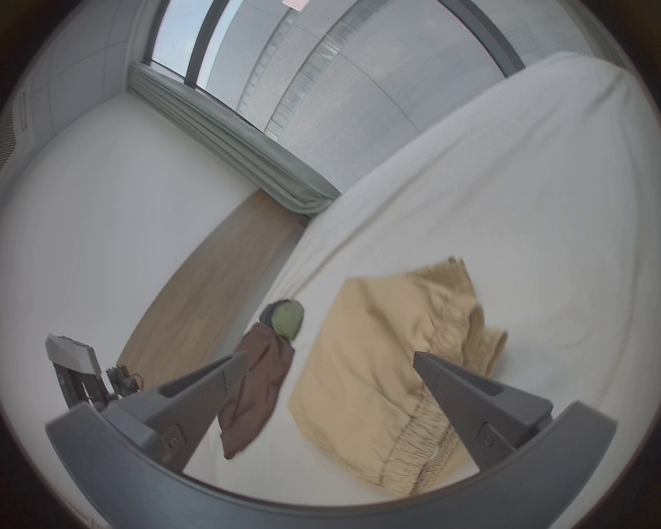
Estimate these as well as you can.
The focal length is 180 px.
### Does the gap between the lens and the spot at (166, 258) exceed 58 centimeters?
yep

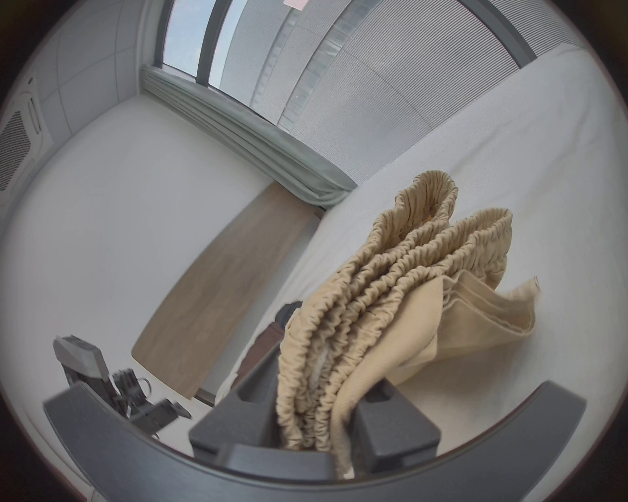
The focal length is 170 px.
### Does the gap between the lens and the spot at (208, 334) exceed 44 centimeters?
yep

